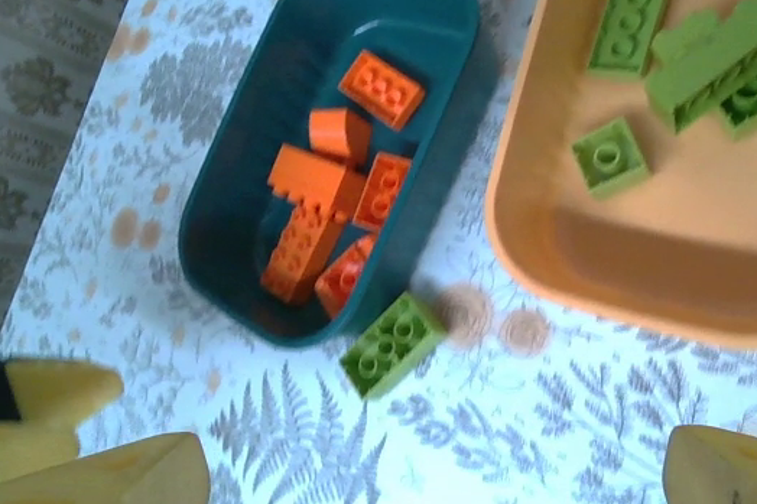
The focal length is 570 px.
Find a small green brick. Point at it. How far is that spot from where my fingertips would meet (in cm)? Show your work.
Where the fingertips would meet: pixel (436, 455), depth ~ 9.3 cm
Small green brick: pixel (608, 158), depth ~ 30.6 cm
Ahead = object depth - fingertip depth = 30.6 - 9.3 = 21.3 cm
Right of the fingertips ~ 9.6 cm
Down from the fingertips ~ -8.0 cm
Straight-line distance = sqrt(ahead**2 + right**2 + down**2) = sqrt(21.3**2 + 9.6**2 + (-8.0)**2) = 24.7 cm
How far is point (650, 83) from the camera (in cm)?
25.8
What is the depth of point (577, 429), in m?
0.299
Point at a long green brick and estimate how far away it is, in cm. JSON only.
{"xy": [686, 88], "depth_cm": 24.9}
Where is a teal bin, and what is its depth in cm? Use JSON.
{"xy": [403, 9], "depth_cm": 39.8}
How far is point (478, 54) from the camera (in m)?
0.320
